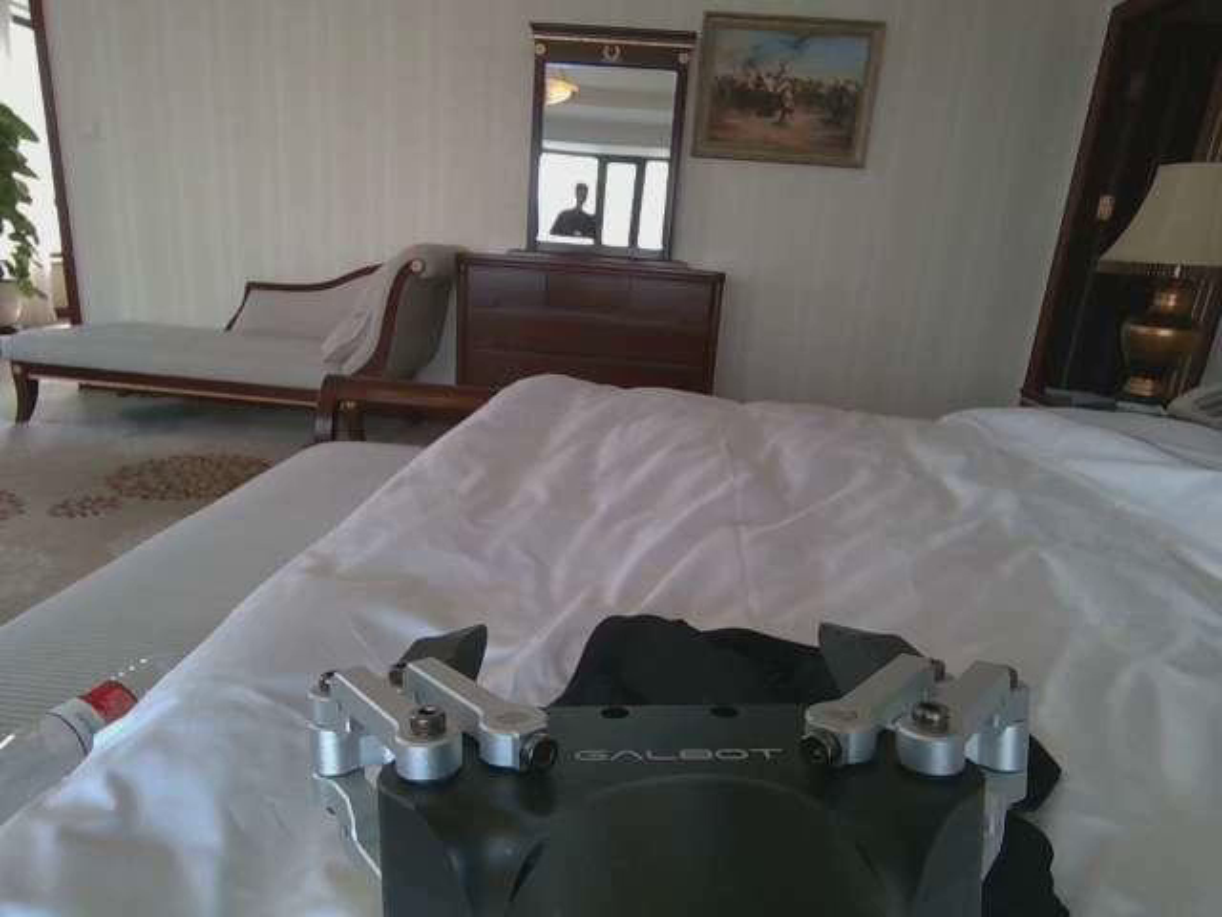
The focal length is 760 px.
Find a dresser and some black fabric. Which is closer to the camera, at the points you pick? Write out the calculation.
Dresser: pixel (600, 319), depth ~ 321.2 cm
Black fabric: pixel (638, 660), depth ~ 56.8 cm
Comparison: 56.8 < 321.2
Closer: black fabric
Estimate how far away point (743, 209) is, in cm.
349.0
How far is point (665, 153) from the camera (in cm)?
341.7
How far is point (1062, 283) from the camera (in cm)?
336.0
